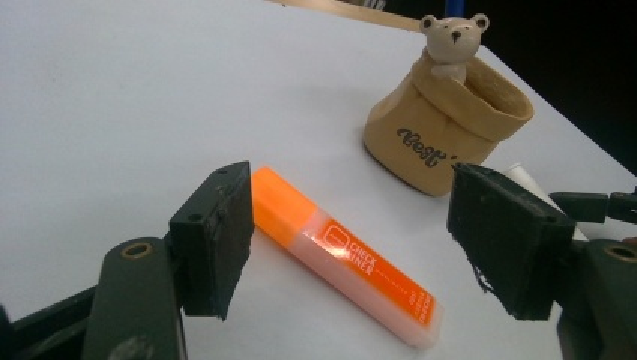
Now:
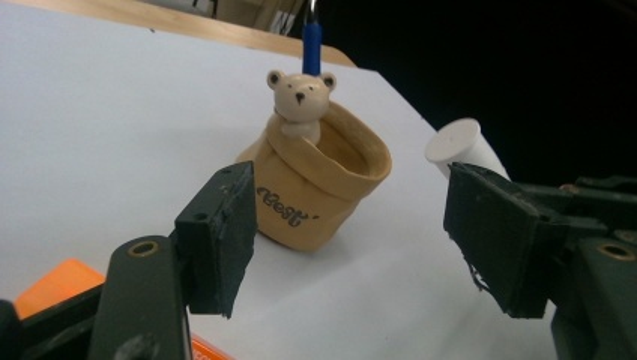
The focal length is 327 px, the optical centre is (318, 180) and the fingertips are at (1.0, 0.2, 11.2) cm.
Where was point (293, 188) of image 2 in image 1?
[436, 128]
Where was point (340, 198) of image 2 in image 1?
[482, 138]
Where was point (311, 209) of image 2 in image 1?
[451, 149]
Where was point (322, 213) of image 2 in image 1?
[460, 154]
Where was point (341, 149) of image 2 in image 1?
[480, 95]
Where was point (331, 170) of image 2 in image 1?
[478, 109]
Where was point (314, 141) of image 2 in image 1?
[462, 81]
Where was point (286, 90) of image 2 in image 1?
[440, 32]
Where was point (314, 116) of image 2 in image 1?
[465, 56]
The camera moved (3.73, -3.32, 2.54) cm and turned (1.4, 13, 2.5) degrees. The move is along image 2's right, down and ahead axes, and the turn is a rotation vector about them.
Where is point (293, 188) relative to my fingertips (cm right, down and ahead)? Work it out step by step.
In image 1: (436, 128)
Lens distortion: small
Corrected for the turn = (436, 128) rotated by (-1.4, -13, -2.5) degrees = (355, 135)
Shift in x = 355 − 293 = 62 px
Pixels from centre = 355 − 318 = 37 px
Depth = (focal length × move right − pixels from centre × move ahead) / shift = (327 × 3.73 − 37 × 2.54) / 62 = (1219.71 − 93.98) / 62 = 1125.73 / 62 = 18.2 cm
Right of the camera = (x − centre x) × depth / focal length = (293 − 318) × 18.2 / 327 = -1.4 cm
Down from the camera = (y − centre y) × depth / focal length = (188 − 180) × 18.2 / 327 = 0.4 cm
From the fingertips = (right, down, depth) − fingertips = (-1.4, 0.4, 18.2) − (1.0, 0.2, 11.2) = (-2.4, 0.2, 7.0) cm
Between the fingers? no
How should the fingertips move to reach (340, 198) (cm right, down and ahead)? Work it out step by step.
In image 1: (482, 138)
Lens distortion: small
Corrected for the turn = (482, 138) rotated by (-1.4, -13, -2.5) degrees = (395, 144)
Shift in x = 395 − 340 = 55 px
Pixels from centre = 395 − 318 = 77 px
Depth = (focal length × move right − pixels from centre × move ahead) / shift = (327 × 3.73 − 77 × 2.54) / 55 = (1219.71 − 195.58) / 55 = 1024.13 / 55 = 18.6 cm
Right of the camera = (x − centre x) × depth / focal length = (340 − 318) × 18.6 / 327 = 1.3 cm
Down from the camera = (y − centre y) × depth / focal length = (198 − 180) × 18.6 / 327 = 1.0 cm
From the fingertips = (right, down, depth) − fingertips = (1.3, 1.0, 18.6) − (1.0, 0.2, 11.2) = (0.3, 0.8, 7.4) cm
Between the fingers? no
